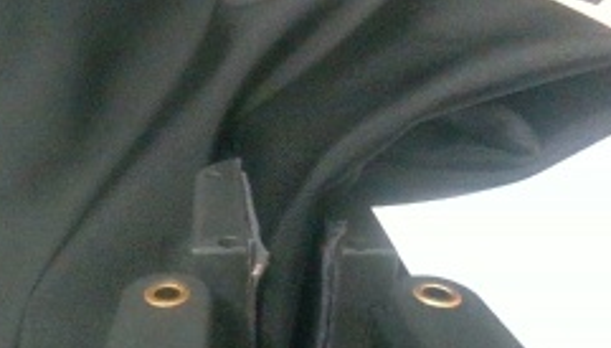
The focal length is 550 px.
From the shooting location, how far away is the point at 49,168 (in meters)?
0.120

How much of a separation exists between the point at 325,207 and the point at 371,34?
4.1cm

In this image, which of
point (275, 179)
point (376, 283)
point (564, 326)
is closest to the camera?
point (376, 283)

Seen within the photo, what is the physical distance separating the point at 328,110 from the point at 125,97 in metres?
0.050

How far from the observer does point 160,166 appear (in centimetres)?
11.3

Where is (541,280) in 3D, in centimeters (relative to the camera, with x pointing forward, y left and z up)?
(25.4, -9.9, -4.6)

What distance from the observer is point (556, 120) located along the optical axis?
0.112m

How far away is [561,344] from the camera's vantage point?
0.236 meters

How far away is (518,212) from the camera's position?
0.277 meters

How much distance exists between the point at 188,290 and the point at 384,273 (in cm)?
2.8

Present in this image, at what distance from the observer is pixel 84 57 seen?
0.421 feet

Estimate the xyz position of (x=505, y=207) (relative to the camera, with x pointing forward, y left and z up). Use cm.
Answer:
(27.9, -9.3, -1.6)

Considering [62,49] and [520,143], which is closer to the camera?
[520,143]

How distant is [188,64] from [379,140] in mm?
50

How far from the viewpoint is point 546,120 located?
111mm

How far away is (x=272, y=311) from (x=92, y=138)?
6.3 centimetres

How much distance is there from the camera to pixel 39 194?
0.118 metres

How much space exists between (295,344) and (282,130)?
40 mm

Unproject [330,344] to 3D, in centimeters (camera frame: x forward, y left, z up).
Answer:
(8.2, -0.3, -2.5)

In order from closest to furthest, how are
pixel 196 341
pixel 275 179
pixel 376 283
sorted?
1. pixel 196 341
2. pixel 376 283
3. pixel 275 179

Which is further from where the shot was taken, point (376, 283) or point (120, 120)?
point (120, 120)

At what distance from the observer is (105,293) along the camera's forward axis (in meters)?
0.102

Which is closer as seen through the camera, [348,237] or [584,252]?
[348,237]
